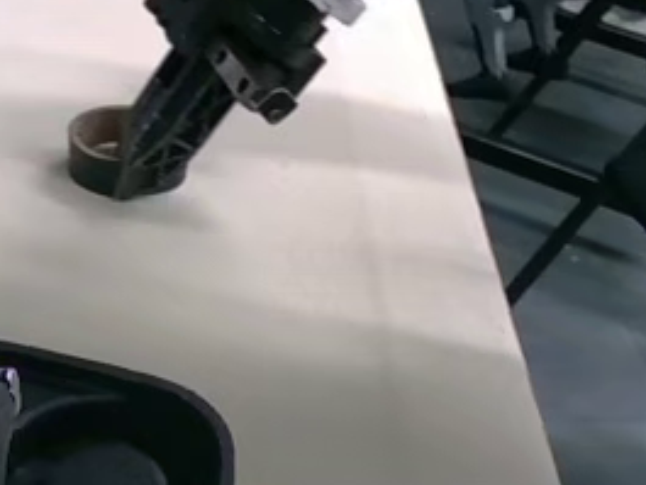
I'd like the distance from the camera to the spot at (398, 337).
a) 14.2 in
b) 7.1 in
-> a
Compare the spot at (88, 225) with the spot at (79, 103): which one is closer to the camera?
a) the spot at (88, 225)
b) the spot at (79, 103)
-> a
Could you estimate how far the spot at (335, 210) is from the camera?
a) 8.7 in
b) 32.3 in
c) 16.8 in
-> c
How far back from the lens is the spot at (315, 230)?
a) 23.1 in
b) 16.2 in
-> b
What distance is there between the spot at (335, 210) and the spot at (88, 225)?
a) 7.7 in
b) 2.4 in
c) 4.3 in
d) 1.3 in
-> c
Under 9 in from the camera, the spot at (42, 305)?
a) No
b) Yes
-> a
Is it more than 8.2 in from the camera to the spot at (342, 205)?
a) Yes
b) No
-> a
